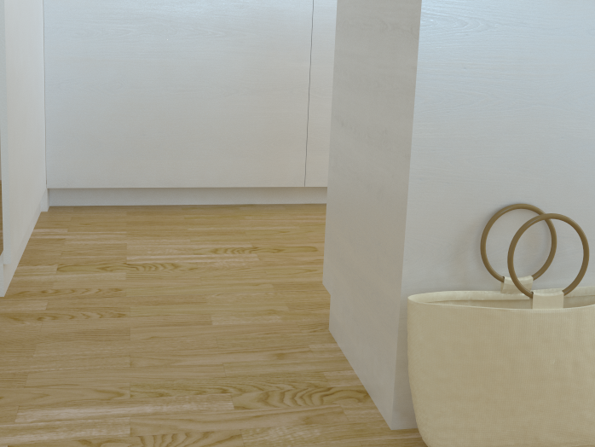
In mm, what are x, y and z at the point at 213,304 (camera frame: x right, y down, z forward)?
(-247, 237, 2238)

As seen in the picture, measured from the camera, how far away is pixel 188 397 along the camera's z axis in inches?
67.4

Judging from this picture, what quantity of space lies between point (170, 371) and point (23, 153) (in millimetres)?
1008

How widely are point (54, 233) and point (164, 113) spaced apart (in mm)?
676

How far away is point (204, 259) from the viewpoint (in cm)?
263

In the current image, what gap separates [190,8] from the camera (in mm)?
3021

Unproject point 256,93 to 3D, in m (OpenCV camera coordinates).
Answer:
(-0.18, -0.55, 3.18)

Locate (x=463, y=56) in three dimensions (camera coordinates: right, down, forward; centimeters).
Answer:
(32, -32, 144)

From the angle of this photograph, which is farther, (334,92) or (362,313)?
(334,92)

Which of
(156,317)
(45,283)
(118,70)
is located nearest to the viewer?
(156,317)

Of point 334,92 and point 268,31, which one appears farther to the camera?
point 268,31

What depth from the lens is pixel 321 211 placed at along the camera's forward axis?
3340 mm

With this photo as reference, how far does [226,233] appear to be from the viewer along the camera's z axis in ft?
9.66

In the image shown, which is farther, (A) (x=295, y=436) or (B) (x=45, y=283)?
(B) (x=45, y=283)

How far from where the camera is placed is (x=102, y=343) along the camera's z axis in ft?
6.41

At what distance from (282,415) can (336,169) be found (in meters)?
0.66

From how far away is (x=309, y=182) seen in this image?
11.0 ft

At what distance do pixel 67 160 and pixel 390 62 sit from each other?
1.90 meters

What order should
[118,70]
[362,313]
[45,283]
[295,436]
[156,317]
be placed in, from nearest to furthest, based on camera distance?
[295,436]
[362,313]
[156,317]
[45,283]
[118,70]

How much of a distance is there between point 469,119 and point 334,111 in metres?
0.58

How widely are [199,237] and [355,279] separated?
45.3 inches

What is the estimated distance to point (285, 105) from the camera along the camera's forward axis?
3220 mm

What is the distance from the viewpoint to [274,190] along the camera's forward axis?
11.2ft
